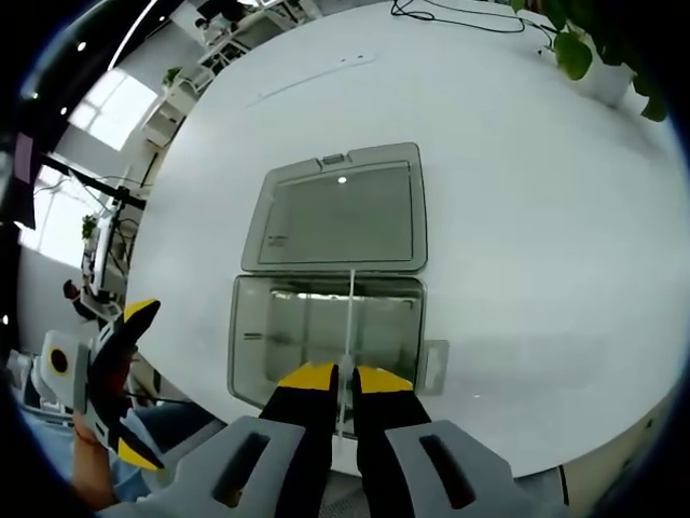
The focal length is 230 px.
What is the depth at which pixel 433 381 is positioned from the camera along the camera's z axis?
0.12m

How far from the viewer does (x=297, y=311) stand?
0.694 ft

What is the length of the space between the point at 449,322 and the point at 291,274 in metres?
0.13

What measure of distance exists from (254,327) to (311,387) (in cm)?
14.6

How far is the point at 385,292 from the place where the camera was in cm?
18.5

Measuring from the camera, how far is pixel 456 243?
17.3cm

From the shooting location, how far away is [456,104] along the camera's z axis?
19.9 cm

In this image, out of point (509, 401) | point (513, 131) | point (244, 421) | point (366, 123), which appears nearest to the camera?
point (244, 421)

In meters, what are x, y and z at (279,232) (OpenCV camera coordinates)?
(-0.063, -0.029, 0.208)

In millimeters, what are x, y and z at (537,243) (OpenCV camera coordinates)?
(164, -17, 144)

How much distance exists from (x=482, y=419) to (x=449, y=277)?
0.13 m

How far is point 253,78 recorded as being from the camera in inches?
17.04

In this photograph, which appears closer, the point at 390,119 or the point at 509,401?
the point at 509,401

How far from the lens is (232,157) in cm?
33.0

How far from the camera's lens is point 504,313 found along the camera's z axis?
145mm

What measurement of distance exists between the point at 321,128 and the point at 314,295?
8.38 inches

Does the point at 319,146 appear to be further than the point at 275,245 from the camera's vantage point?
Yes
